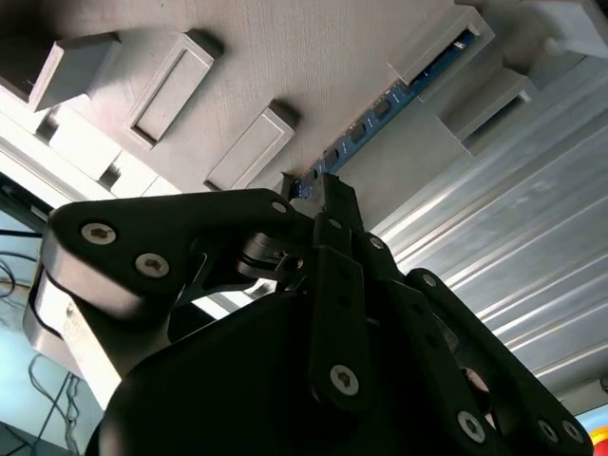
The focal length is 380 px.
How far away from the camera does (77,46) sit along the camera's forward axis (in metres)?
0.15

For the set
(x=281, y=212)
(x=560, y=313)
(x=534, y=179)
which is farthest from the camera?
(x=560, y=313)

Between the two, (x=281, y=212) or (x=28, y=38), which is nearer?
(x=281, y=212)

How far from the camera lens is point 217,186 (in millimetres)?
199

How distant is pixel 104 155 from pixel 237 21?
4.20 inches

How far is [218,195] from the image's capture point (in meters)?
0.11

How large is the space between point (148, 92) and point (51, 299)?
124mm

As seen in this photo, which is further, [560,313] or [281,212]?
[560,313]

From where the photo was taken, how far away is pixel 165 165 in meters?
0.20

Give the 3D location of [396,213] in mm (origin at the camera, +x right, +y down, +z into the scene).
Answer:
(54, -7, 219)

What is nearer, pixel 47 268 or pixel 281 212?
pixel 47 268

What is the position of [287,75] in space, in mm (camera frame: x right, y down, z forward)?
(-7, -70, 177)

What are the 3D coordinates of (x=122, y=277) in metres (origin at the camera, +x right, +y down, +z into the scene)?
(-0.034, 0.010, 0.071)

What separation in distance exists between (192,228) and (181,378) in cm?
4.1

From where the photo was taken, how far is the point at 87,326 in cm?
7.1

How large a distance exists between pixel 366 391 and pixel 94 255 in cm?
5.7

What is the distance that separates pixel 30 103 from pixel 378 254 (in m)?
0.15

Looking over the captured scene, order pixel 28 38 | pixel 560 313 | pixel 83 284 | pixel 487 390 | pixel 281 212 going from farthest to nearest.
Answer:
1. pixel 560 313
2. pixel 28 38
3. pixel 281 212
4. pixel 487 390
5. pixel 83 284

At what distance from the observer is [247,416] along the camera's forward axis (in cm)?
6.1

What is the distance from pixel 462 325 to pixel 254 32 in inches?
5.75

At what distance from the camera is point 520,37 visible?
163 millimetres

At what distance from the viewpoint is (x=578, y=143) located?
0.19 metres

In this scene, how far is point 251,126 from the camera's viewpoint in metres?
0.18
